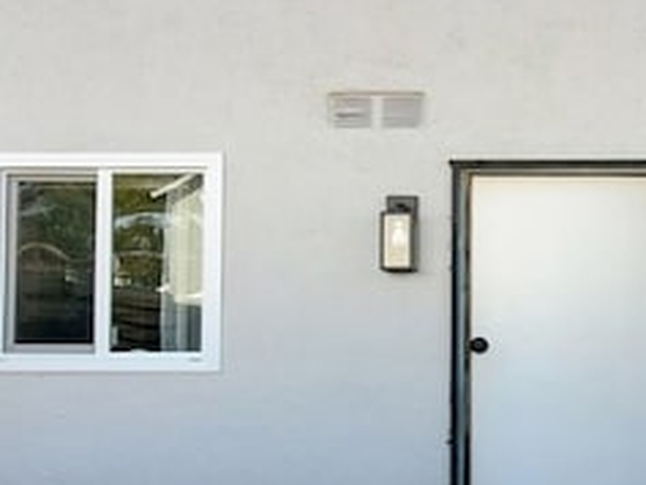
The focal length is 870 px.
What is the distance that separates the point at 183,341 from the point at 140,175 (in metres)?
0.73

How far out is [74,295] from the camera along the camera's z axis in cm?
396

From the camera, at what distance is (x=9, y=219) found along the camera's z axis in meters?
4.05

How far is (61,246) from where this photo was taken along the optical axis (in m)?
4.01

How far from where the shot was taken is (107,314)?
3889 mm

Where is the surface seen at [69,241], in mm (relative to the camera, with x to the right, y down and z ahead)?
(-1055, 13, 4009)

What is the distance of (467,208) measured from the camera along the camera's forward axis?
144 inches

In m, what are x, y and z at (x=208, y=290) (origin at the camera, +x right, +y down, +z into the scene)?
(-0.46, 0.21, 3.78)

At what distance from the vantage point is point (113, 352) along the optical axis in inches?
152

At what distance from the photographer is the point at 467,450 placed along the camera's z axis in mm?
3549

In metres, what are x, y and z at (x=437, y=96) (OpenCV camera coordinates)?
(0.49, -0.60, 3.69)

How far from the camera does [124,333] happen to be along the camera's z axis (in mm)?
3881

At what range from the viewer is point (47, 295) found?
13.1 feet
